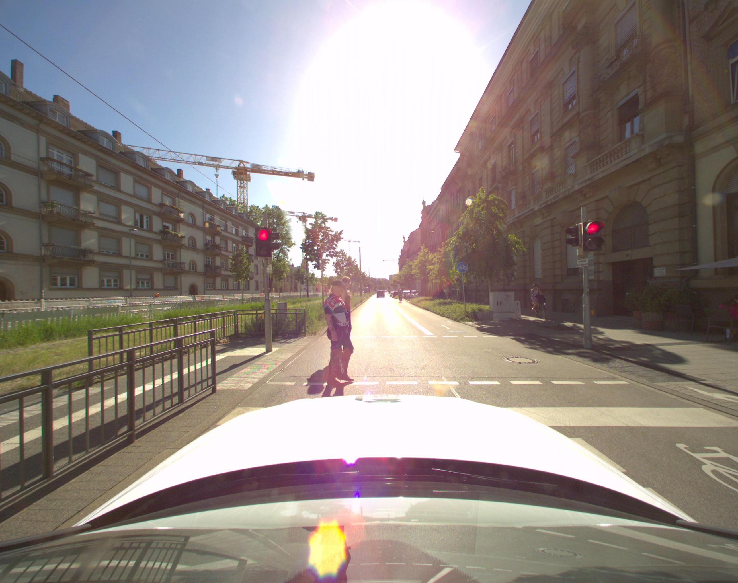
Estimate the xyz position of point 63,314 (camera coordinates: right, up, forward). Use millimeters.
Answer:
(-13736, -1059, 12227)

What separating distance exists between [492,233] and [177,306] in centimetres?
2120

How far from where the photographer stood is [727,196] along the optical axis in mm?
8380

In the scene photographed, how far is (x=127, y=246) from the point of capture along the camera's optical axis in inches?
1087

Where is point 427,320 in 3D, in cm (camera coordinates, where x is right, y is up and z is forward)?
(284, -162, 1477)

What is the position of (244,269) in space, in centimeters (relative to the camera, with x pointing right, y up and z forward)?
(-1249, 197, 2659)

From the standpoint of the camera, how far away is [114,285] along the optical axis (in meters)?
26.7

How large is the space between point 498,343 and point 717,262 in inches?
246

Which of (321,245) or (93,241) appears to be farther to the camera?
(93,241)

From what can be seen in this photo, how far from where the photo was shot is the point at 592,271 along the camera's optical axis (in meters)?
13.4

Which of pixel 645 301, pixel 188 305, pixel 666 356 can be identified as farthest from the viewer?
pixel 188 305

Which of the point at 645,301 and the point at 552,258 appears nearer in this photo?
the point at 645,301

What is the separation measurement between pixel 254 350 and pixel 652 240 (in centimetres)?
1447

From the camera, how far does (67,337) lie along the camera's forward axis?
10834mm

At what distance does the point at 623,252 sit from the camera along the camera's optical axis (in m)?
12.0

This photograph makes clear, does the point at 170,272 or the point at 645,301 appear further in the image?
the point at 170,272

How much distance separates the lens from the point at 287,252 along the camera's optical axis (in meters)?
67.3

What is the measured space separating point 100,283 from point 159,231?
8.86m

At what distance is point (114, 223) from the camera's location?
86.0 feet

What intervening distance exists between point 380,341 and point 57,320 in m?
13.5

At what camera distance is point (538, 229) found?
712 inches

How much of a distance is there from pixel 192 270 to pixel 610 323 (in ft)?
143

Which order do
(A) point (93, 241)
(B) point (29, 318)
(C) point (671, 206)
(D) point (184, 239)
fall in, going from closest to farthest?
(C) point (671, 206) < (B) point (29, 318) < (A) point (93, 241) < (D) point (184, 239)
